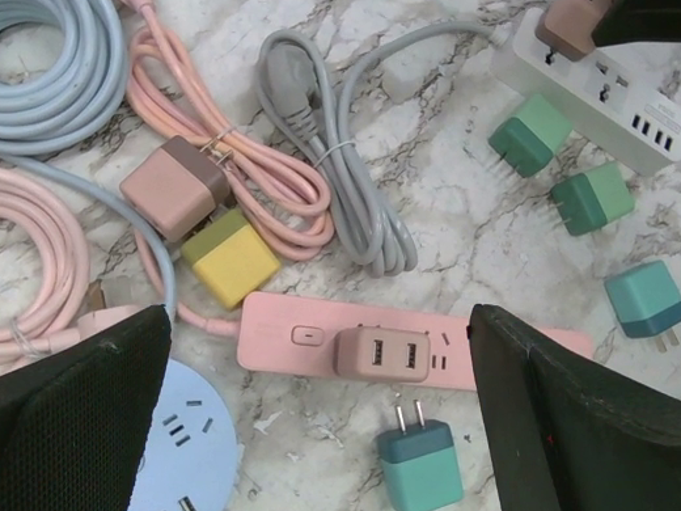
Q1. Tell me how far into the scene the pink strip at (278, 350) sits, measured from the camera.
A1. 31.6 cm

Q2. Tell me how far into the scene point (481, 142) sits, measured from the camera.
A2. 41.1 cm

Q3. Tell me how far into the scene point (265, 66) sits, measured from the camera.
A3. 33.8 cm

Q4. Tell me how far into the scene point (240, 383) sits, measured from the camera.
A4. 33.5 cm

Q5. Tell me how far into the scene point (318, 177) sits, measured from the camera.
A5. 34.9 cm

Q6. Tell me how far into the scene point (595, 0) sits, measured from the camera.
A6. 36.8 cm

